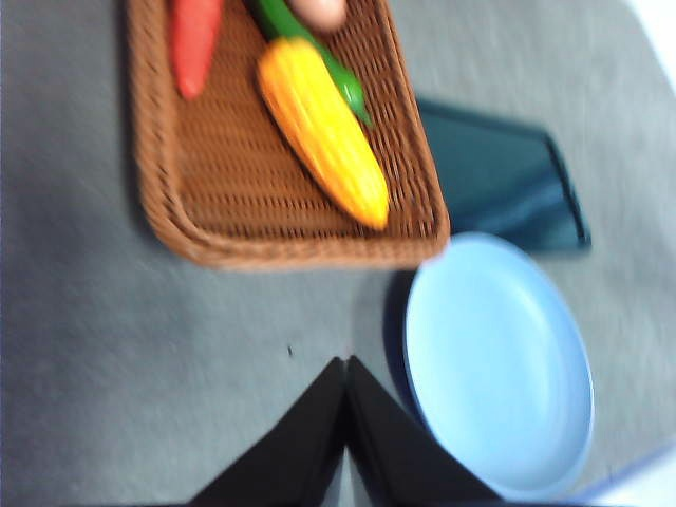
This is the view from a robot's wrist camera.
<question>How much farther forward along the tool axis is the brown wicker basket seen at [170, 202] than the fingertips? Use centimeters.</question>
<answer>roughly 11.7 cm</answer>
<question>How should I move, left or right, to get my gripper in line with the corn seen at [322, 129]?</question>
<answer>left</answer>
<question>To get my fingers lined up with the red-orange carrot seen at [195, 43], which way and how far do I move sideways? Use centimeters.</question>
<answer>left 9.7 cm</answer>
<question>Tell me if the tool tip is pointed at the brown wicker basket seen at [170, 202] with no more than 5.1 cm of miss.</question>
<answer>nope</answer>
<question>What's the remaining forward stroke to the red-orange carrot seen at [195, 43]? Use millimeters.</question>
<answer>roughly 231 mm</answer>
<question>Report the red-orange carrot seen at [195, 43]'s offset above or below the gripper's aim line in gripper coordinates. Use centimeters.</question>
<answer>up 8.9 cm</answer>
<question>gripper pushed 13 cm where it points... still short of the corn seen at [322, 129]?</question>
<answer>yep</answer>
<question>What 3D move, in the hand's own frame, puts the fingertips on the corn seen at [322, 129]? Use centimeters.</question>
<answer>left 1.6 cm, then up 3.7 cm, then forward 22.0 cm</answer>
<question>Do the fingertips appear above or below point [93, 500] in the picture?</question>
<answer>above</answer>
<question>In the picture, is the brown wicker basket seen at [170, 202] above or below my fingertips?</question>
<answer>above</answer>
